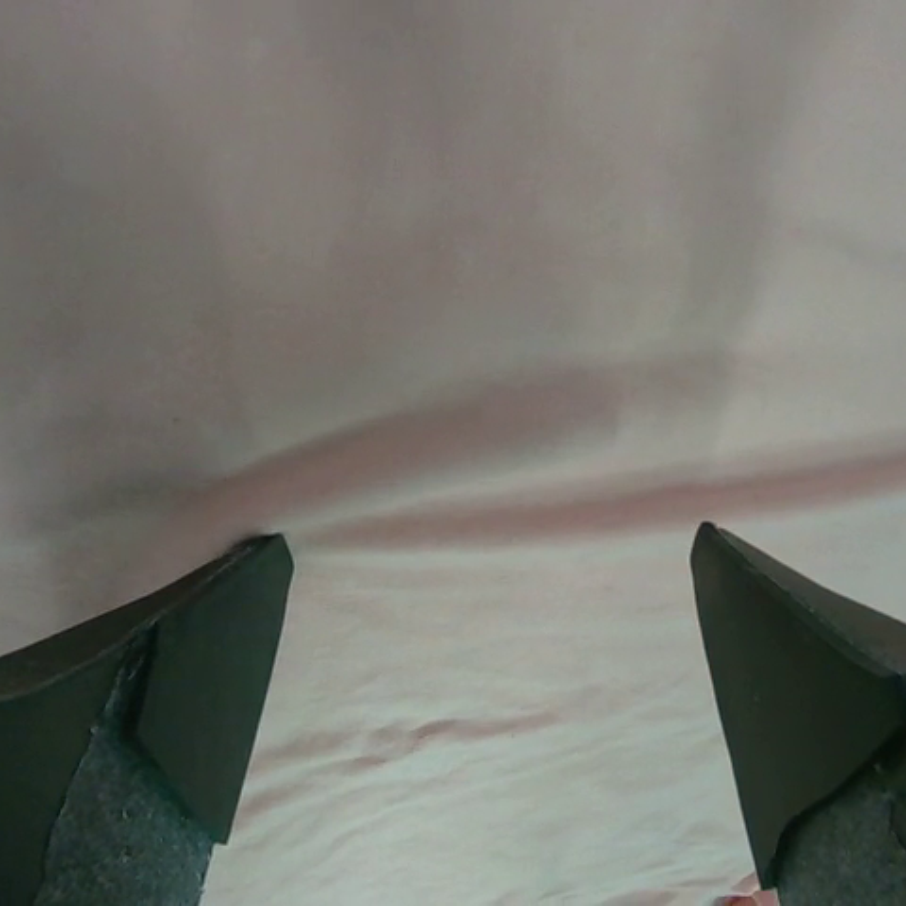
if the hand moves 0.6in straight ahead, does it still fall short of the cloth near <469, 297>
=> yes
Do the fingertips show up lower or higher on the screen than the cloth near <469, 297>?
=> lower
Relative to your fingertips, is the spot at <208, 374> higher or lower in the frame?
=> higher
